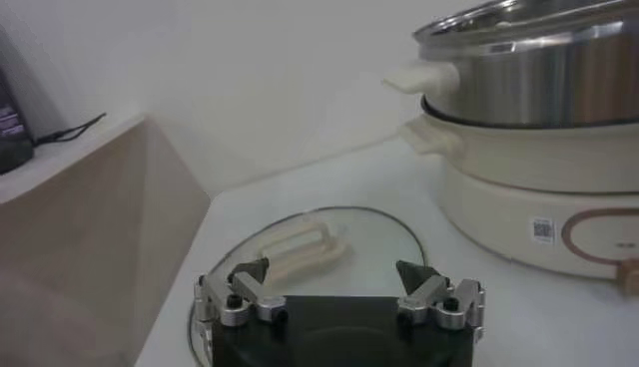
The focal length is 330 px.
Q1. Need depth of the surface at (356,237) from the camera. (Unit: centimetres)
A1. The depth is 42.6 centimetres.

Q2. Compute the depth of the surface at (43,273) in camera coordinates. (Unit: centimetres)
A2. Looks like 76.8 centimetres.

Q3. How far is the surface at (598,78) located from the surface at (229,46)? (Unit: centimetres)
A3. Around 54.3 centimetres, point to point.

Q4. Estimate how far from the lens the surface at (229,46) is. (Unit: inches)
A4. Estimated at 23.0 inches.

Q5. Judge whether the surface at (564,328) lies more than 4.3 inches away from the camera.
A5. Yes.

